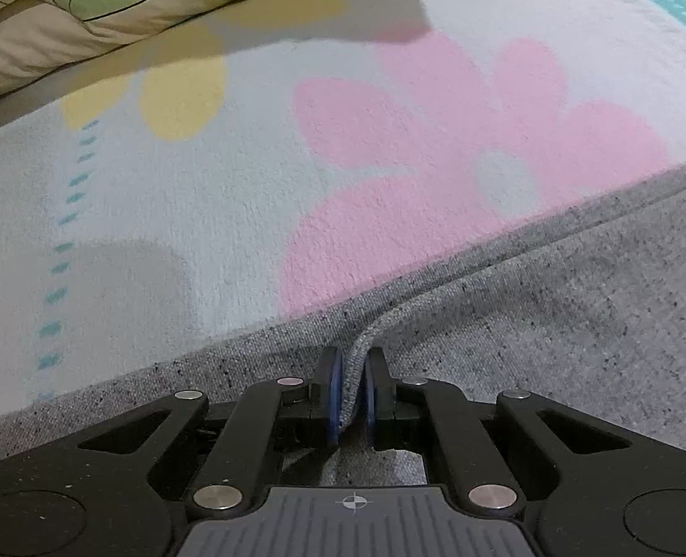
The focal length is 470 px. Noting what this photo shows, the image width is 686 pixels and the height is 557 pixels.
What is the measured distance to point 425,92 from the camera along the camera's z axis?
10.29 inches

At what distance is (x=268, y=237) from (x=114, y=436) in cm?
13.8

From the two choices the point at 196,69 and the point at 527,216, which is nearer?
the point at 527,216

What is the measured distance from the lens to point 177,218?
22.0 cm

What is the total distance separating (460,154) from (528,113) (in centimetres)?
6.0

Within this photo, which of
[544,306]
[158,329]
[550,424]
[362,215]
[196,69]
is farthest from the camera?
[196,69]

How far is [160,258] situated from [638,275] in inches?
8.35

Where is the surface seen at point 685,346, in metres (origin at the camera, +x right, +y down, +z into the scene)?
(0.135, 0.029, 0.147)

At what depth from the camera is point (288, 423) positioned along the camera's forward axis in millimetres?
97

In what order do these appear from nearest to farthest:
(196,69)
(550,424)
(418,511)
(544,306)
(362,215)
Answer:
(418,511)
(550,424)
(544,306)
(362,215)
(196,69)

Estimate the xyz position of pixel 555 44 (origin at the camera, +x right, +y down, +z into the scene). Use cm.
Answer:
(16.0, -17.4, 29.0)

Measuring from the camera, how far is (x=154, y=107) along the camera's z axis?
10.93 inches

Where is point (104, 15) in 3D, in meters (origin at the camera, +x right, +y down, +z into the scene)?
(-0.203, -0.216, 0.306)

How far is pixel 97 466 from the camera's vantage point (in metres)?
0.065

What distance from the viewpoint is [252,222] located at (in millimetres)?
214

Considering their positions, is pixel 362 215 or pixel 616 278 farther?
pixel 362 215

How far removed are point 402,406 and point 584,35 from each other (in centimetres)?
34.7

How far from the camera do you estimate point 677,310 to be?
0.155 metres

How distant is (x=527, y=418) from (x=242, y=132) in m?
0.223

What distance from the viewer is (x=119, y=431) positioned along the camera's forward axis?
0.082 m

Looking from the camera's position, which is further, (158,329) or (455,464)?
(158,329)

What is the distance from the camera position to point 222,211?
220 millimetres

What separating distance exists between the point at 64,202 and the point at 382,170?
184 mm
